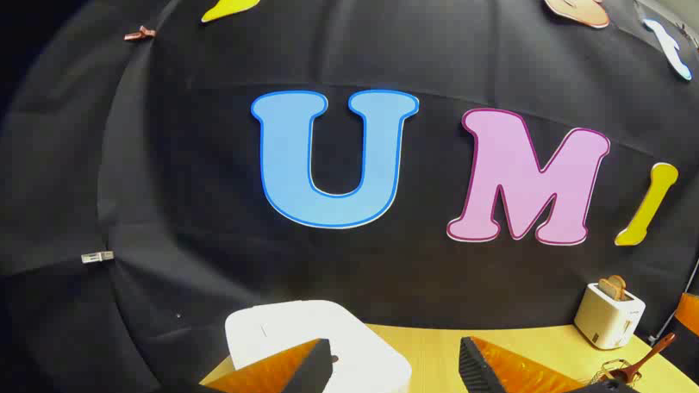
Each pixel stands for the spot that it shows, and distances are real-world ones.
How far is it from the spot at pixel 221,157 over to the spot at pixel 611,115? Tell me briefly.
About 89.0 centimetres apart.

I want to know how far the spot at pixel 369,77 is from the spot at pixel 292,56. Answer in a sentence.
My estimate is 17.6 centimetres.

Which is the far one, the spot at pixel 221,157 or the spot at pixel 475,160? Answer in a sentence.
It would be the spot at pixel 221,157.

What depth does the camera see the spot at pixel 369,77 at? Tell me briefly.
48.7 centimetres or so.

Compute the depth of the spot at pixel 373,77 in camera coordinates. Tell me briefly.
About 48.6 centimetres from the camera.

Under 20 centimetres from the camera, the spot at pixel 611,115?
No

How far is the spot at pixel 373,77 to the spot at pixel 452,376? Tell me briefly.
roughly 72.0 centimetres

